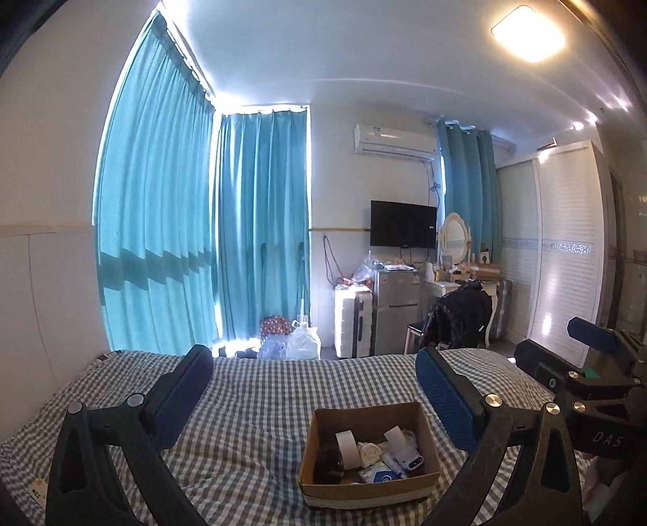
[request] How far from the camera would you say the white tape roll at (346, 443) is, in meters?
[reply] Maybe 0.38 m.
[request] Need depth of the blue-and-white packet at (377, 476) from the camera. Answer in meters.
[reply] 0.34 m or so.
[request] distance from pixel (474, 171) to the wall television at (404, 223), in meters?
[reply] 1.19 m or so.
[request] Can you tell if pixel (501, 203) is more than 1 m away from the camera? Yes or no?
[reply] Yes
[request] Check whether the distance from the camera to the wall television at (404, 223) is below 5.7 m. Yes or no?
[reply] Yes
[request] please estimate depth for the small fridge at (395, 311)
Answer in meters.
[reply] Roughly 2.06 m from the viewpoint.
[request] Has the checked bed at (258, 404) got more than 1 m of space between it and the camera? Yes or no?
[reply] No
[request] I'd like the distance from the camera to pixel (445, 172). Answer in meters.
[reply] Estimated at 2.26 m.
